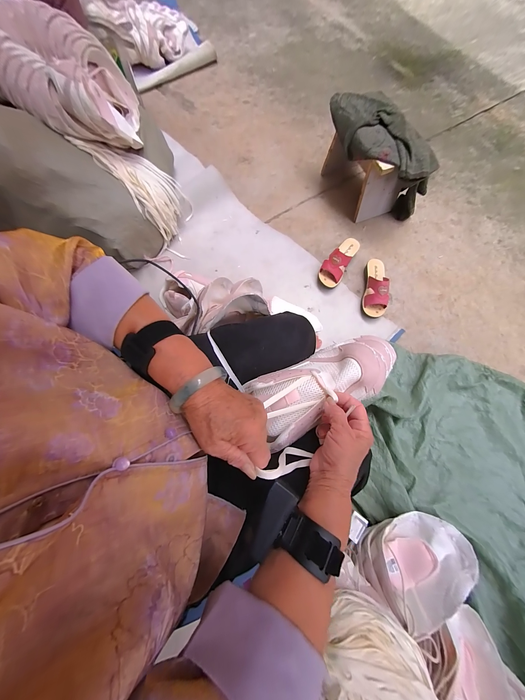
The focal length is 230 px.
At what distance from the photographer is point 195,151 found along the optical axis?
1.088 meters

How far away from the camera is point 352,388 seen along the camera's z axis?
1.120 ft

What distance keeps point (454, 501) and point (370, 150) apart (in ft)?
3.489

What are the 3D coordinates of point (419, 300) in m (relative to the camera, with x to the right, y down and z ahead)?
(0.578, -0.180, 0.832)

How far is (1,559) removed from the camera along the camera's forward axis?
10.6cm

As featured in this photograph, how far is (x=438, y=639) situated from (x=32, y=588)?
0.764 metres

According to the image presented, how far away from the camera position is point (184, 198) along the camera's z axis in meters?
0.891

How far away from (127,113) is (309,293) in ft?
2.796

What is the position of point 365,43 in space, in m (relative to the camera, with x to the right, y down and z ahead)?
(0.548, -1.621, 1.196)

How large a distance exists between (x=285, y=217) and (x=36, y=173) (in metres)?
0.764

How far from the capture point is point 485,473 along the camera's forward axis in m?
0.671

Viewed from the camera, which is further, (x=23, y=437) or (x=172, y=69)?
(x=172, y=69)

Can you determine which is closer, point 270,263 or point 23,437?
point 23,437

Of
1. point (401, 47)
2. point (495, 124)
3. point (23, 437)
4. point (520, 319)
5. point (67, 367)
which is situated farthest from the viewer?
point (401, 47)

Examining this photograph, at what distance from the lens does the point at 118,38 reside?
2.838ft

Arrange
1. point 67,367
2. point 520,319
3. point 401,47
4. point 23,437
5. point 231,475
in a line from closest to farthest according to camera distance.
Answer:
1. point 23,437
2. point 67,367
3. point 231,475
4. point 520,319
5. point 401,47

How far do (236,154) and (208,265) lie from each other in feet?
1.874

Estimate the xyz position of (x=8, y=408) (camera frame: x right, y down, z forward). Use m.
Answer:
(-0.161, 0.037, 0.148)

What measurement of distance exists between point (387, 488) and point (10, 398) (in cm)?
79.3

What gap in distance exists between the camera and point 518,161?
0.985 meters

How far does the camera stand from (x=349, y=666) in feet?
1.283

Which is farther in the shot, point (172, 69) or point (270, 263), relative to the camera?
point (172, 69)

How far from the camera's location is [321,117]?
3.527 ft
